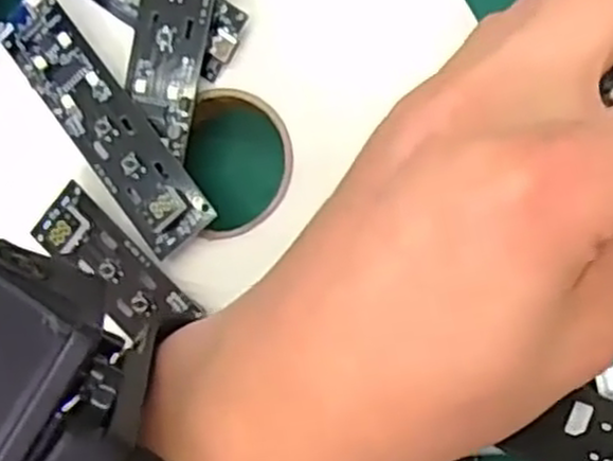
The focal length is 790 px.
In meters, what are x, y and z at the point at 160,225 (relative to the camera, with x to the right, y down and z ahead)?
(-0.044, -0.001, 0.244)

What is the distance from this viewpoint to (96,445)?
163 millimetres

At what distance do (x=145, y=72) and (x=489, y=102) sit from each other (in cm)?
13.1

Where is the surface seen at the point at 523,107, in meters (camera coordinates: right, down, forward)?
(0.043, -0.024, 0.160)

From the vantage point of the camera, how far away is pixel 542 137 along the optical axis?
148 millimetres

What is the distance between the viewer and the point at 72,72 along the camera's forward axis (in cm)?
26.3

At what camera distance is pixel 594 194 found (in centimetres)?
14.2

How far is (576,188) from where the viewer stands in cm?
14.2

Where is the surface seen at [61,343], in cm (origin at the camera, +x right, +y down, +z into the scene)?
(-4.7, 2.2, 15.5)

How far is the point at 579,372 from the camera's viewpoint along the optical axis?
16.5 cm

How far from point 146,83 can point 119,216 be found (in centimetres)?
4.3

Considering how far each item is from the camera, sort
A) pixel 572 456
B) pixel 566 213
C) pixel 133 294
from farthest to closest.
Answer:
pixel 133 294
pixel 572 456
pixel 566 213

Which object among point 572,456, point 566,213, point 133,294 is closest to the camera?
point 566,213

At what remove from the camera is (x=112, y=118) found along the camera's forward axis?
25.6 cm

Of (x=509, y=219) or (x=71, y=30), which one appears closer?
(x=509, y=219)

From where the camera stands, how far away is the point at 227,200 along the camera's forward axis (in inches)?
10.29

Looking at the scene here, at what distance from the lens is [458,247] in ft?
0.493

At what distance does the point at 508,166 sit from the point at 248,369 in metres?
0.075

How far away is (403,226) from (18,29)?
0.166 metres

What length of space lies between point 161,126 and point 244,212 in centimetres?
3.7

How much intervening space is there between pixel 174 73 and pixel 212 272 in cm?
6.3

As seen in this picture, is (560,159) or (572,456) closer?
(560,159)

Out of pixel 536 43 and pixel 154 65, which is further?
pixel 154 65
